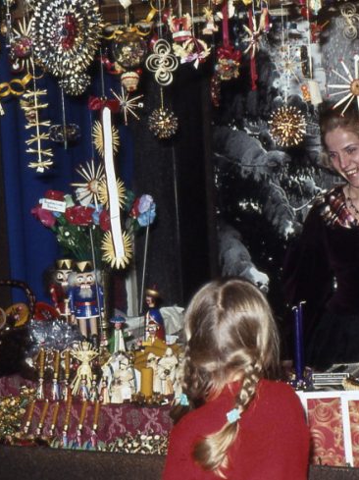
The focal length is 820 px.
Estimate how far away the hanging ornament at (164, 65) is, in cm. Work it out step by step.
Endpoints: (162, 38), (162, 86)
True span ≈ 16.2 cm
Span in pixels = 86 − 38 = 48 px
Depth = focal length × true span / span in pixels = 820 × 16.2 / 48 = 276.8 cm
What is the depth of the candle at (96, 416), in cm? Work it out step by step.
Endpoints: (98, 399), (94, 432)
True span ≈ 10.8 cm
Span in pixels = √((98 − 94)² + (432 − 399)²) = 33 px
Depth = focal length × true span / span in pixels = 820 × 10.8 / 33 = 268.4 cm
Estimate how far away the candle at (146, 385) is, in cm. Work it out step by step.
Endpoints: (146, 367), (146, 399)
True span ≈ 10.8 cm
Span in pixels = 399 − 367 = 32 px
Depth = focal length × true span / span in pixels = 820 × 10.8 / 32 = 276.8 cm
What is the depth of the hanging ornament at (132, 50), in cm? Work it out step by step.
Endpoints: (130, 25), (130, 69)
True span ≈ 14.1 cm
Span in pixels = 69 − 25 = 44 px
Depth = focal length × true span / span in pixels = 820 × 14.1 / 44 = 262.8 cm
